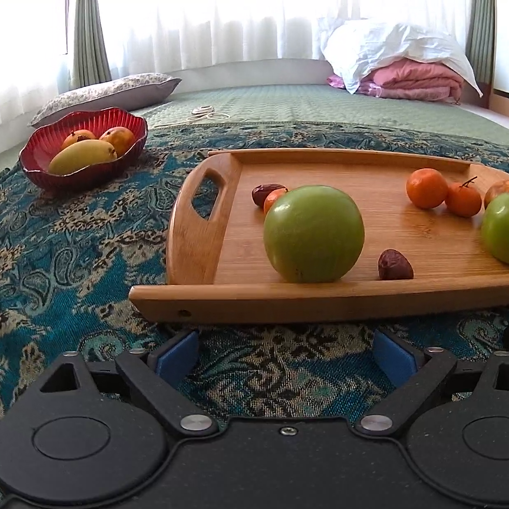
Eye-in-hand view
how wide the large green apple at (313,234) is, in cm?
5.6 cm.

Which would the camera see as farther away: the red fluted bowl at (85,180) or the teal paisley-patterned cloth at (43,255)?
The red fluted bowl.

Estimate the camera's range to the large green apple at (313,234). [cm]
15.6 cm.

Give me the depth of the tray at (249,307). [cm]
16.0 cm.

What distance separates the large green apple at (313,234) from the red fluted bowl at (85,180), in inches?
13.7 in.

